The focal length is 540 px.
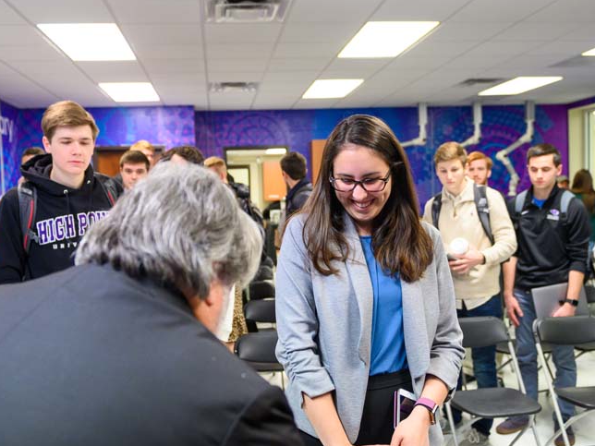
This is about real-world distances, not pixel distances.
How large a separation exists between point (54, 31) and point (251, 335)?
373 cm

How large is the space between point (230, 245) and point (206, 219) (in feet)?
0.20

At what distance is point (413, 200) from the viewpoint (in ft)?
5.43

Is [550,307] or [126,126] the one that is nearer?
[550,307]

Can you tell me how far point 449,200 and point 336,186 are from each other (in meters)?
2.26

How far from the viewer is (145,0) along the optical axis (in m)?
4.29

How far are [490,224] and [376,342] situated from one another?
2.23 metres

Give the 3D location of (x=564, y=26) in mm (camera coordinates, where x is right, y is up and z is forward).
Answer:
(2660, 1970, 5561)

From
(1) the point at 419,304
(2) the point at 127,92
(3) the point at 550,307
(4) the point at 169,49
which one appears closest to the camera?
(1) the point at 419,304

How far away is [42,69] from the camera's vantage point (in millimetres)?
6330

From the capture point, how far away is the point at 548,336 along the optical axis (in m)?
3.26

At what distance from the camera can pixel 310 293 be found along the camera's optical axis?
1.58 metres

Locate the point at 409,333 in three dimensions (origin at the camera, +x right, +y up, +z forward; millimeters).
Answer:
(309, -307, 1517)

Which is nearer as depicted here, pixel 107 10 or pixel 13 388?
pixel 13 388

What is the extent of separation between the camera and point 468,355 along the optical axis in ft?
16.9

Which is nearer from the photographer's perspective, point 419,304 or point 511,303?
point 419,304

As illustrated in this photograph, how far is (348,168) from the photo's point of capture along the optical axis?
155 centimetres

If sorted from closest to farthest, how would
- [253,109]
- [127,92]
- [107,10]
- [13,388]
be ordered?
[13,388], [107,10], [127,92], [253,109]

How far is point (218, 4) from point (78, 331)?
430 centimetres

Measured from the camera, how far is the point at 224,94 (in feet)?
28.3

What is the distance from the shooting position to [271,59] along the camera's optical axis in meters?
6.41

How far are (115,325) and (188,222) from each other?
217 mm

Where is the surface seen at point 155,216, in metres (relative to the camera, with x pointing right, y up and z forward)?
(-0.22, 0.01, 0.84)
